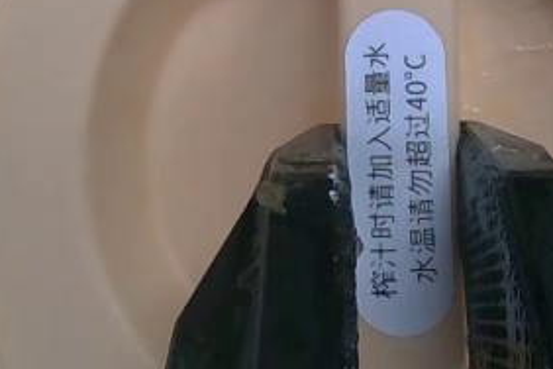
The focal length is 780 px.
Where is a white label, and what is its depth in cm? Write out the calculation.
Location: (393, 61)
Edge pixels: (393, 10), (406, 334)
Apparent size = sqrt((406 - 393)^2 + (334 - 10)^2) = 324 px
Physical size ≈ 4.1 cm
Depth = focal length * physical size / apparent size = 780 * 4.1 / 324 = 9.9 cm
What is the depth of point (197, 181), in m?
0.12
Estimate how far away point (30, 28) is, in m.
0.11
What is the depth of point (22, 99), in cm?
10.4
